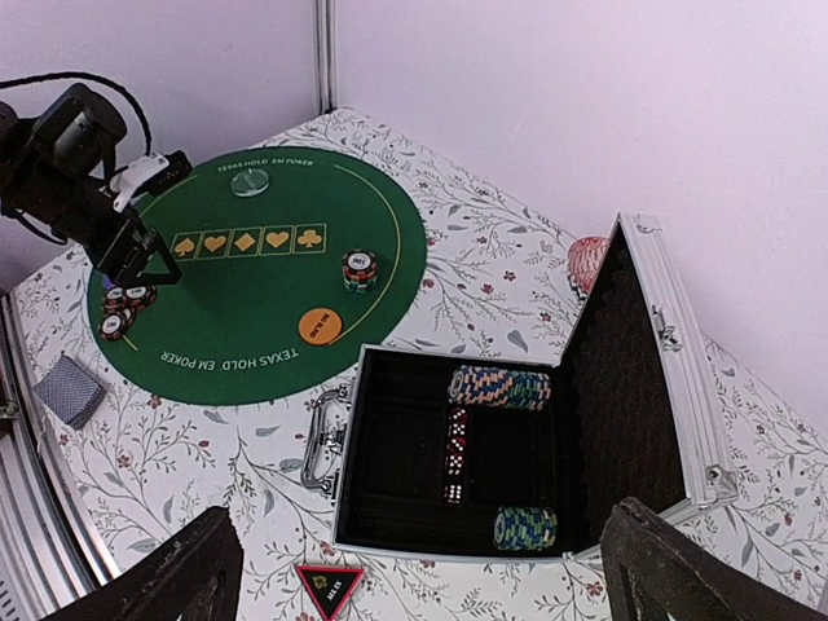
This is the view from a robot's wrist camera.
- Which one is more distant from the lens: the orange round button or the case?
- The orange round button.
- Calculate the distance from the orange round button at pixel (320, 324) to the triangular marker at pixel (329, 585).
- 27.9 centimetres.
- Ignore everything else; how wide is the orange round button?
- 4.9 centimetres.
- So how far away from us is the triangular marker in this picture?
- 32.0 centimetres.
